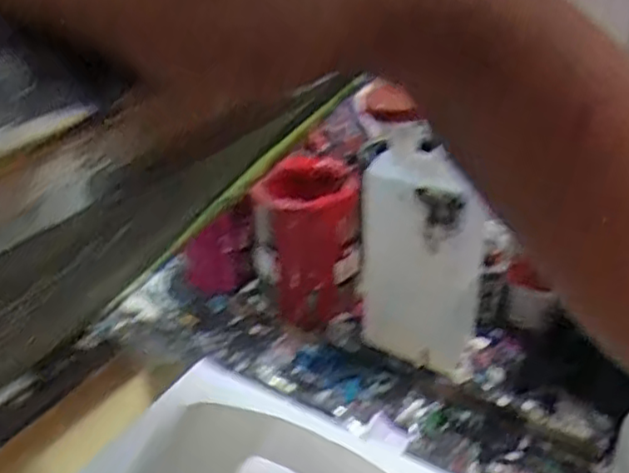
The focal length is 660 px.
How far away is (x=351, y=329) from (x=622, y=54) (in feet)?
1.702

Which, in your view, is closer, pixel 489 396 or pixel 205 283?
pixel 489 396

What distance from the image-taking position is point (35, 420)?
0.638 m

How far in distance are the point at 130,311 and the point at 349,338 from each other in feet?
0.868

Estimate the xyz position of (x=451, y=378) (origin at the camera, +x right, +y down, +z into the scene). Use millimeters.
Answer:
(129, 133, 616)

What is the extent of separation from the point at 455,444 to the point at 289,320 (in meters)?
0.217

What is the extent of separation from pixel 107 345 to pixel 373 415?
301 mm

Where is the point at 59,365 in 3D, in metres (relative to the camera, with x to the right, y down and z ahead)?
(-0.261, 0.132, 0.671)

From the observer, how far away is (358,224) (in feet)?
2.067

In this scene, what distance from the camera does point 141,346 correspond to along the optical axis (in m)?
0.710

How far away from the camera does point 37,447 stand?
2.058 ft

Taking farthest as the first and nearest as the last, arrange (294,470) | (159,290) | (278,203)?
(159,290) → (278,203) → (294,470)

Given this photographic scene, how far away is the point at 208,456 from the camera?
465mm

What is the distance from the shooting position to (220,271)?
754 mm

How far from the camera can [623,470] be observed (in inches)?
20.60

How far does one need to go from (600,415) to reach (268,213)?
13.63 inches

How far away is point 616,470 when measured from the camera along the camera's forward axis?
52.7 centimetres

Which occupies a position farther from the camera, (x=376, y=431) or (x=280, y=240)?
(x=280, y=240)

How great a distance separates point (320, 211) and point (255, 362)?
17.6cm

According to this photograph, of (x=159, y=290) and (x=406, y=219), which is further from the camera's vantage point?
(x=159, y=290)

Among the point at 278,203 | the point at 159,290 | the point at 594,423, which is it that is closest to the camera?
the point at 594,423

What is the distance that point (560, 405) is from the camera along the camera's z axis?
572 millimetres

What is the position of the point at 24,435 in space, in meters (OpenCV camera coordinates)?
(-0.277, 0.190, 0.625)
